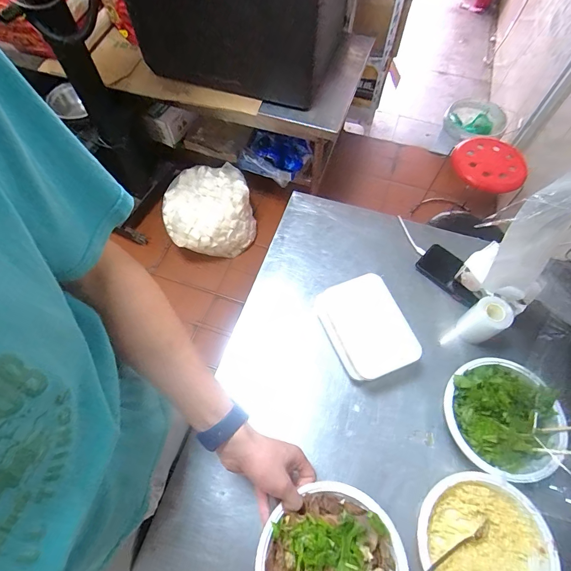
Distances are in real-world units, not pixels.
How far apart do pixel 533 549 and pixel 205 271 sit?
1403 millimetres

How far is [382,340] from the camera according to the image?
1.915ft

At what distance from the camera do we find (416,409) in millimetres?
572

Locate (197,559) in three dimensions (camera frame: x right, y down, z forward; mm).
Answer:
(-121, 378, 485)

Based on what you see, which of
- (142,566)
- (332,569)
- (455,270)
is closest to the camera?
(332,569)

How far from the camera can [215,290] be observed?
1.578 meters

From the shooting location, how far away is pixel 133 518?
1.287ft

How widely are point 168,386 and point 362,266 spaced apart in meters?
0.442

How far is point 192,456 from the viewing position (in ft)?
1.778

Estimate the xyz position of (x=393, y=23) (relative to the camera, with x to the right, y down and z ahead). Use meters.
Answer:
(0.518, -1.249, 1.678)

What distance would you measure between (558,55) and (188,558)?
8.002ft

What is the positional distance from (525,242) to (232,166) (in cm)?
135.3

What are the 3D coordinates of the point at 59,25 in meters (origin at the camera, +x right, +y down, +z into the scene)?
(-0.666, -0.765, 1.035)

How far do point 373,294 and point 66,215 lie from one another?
46.1 centimetres

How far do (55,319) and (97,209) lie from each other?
0.108 meters

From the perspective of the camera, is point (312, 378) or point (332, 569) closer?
point (332, 569)

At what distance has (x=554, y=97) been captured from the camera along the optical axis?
170.0 cm

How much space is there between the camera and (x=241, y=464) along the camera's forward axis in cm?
39.9

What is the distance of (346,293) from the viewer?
61.6cm

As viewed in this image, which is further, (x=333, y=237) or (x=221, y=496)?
(x=333, y=237)

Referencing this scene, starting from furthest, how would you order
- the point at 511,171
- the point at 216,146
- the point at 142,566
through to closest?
the point at 216,146, the point at 511,171, the point at 142,566

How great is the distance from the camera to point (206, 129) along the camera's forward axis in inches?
66.58

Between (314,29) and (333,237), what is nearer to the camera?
(333,237)
